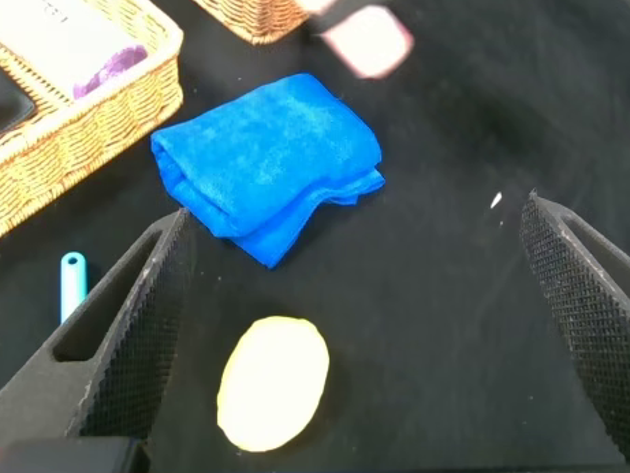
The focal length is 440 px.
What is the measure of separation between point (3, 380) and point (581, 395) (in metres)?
0.397

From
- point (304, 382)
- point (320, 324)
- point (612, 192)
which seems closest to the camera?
point (304, 382)

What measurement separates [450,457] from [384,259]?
5.73 inches

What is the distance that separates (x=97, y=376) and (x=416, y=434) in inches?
10.49

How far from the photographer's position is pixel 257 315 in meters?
0.307

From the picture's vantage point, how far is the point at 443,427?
300 millimetres

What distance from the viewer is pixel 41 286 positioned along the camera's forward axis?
0.954 feet

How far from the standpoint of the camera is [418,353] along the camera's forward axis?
1.051ft

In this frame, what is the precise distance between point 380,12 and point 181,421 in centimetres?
45.6

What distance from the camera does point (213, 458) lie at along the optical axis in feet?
0.872

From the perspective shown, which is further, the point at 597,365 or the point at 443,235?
the point at 443,235

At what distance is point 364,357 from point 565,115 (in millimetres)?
368

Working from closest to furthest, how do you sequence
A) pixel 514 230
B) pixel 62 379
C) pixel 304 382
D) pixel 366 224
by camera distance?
1. pixel 62 379
2. pixel 304 382
3. pixel 366 224
4. pixel 514 230

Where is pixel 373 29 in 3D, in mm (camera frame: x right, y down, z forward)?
(64, -226, 477)

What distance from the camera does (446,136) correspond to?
427 mm

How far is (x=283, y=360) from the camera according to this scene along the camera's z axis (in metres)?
0.258

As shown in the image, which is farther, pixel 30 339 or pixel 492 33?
pixel 492 33

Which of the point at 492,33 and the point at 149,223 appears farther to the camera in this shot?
the point at 492,33

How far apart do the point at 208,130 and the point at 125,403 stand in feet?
0.897

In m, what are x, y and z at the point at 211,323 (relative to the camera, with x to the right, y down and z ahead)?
(-0.069, 0.058, 0.297)

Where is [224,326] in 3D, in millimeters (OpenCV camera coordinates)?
(-60, 60, 298)

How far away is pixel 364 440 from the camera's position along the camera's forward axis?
28.5 cm

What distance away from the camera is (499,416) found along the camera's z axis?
313mm
